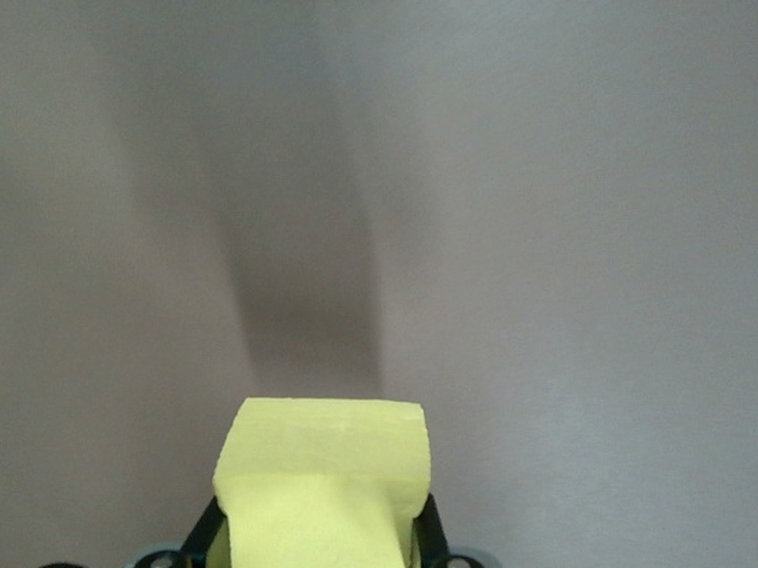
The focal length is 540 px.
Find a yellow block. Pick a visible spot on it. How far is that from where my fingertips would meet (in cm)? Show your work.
Where the fingertips would meet: at (324, 537), depth ≈ 16.4 cm
Yellow block: at (321, 480), depth ≈ 14.1 cm
Ahead = object depth - fingertip depth = 14.1 - 16.4 = -2.3 cm
Right of the fingertips ≈ 0.1 cm
Down from the fingertips ≈ -2.4 cm
Total distance = √(ahead² + right² + down²) = √((-2.3)² + 0.1² + (-2.4)²) = 3.3 cm
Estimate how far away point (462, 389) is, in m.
0.272
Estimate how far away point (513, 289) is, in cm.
25.8
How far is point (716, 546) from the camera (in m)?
0.269
